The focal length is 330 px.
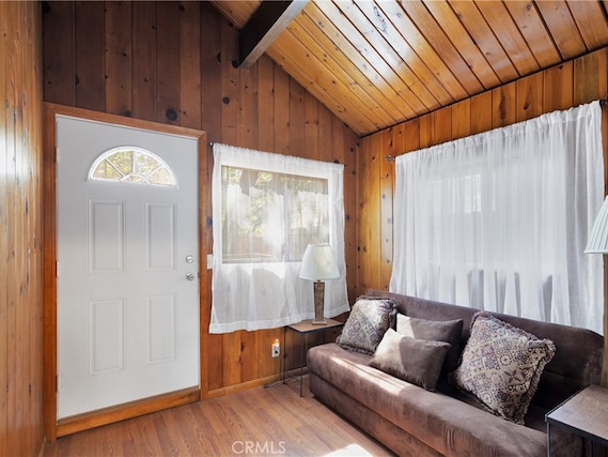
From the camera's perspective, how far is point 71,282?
2.22 meters

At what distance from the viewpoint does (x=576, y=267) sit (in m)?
2.02

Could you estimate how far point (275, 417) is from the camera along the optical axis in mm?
2428

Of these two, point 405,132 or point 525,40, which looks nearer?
point 525,40

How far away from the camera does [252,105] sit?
299 centimetres

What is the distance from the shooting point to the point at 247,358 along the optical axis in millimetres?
2932

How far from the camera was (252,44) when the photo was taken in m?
2.68

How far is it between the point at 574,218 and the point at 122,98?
3.11m

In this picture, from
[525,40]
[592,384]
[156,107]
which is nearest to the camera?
[592,384]

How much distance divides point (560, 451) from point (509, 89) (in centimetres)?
218

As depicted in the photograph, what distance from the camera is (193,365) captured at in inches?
105

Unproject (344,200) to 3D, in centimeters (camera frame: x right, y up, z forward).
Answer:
(43, 30, 356)

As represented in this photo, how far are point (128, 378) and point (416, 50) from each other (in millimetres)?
3136

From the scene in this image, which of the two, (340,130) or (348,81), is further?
(340,130)

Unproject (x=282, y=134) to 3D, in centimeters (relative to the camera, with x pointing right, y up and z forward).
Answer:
(-20, 89, 315)

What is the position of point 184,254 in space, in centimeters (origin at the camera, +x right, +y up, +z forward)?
(-95, -20, 264)

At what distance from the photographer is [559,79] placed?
213 cm

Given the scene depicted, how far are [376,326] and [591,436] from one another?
4.72ft

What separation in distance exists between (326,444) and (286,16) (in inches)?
112

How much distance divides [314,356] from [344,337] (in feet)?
1.00

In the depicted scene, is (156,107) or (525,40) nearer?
(525,40)

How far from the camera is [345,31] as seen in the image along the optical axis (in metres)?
2.46

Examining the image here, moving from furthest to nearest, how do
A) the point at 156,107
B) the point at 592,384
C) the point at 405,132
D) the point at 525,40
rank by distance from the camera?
1. the point at 405,132
2. the point at 156,107
3. the point at 525,40
4. the point at 592,384
